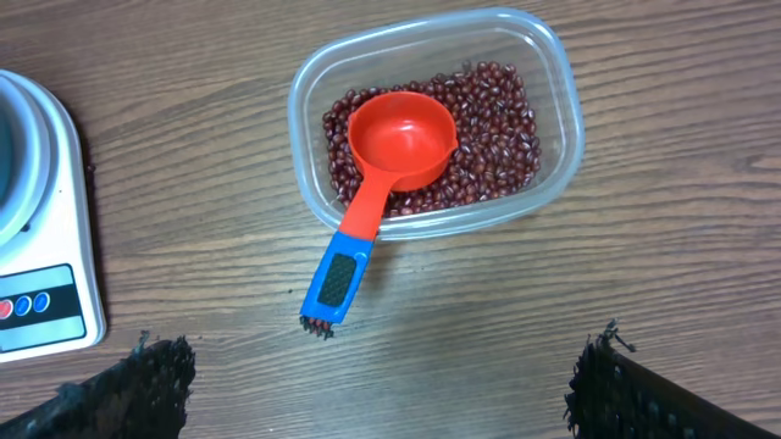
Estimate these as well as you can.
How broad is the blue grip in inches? Approximately 0.9 inches
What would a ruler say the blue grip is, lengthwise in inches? Approximately 1.7 inches
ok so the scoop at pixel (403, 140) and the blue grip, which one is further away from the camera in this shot The scoop
